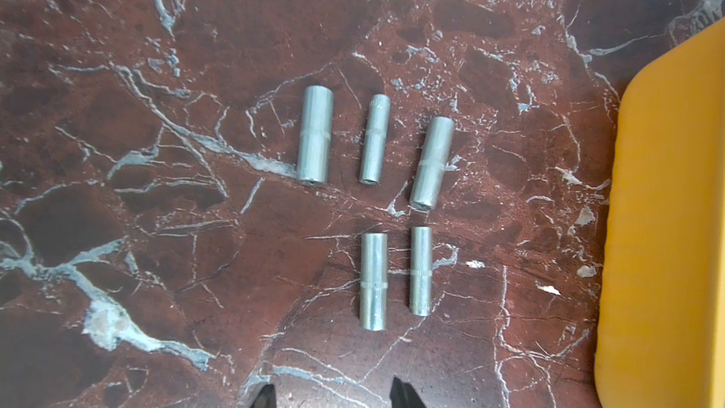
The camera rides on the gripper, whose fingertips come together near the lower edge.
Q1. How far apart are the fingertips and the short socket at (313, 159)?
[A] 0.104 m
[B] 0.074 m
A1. A

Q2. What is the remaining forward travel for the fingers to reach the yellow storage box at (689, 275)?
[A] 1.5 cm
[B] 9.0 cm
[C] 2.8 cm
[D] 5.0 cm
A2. D

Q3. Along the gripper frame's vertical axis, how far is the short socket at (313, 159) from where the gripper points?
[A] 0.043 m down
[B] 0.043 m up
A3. B

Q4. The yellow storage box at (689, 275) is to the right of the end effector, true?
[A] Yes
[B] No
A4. A

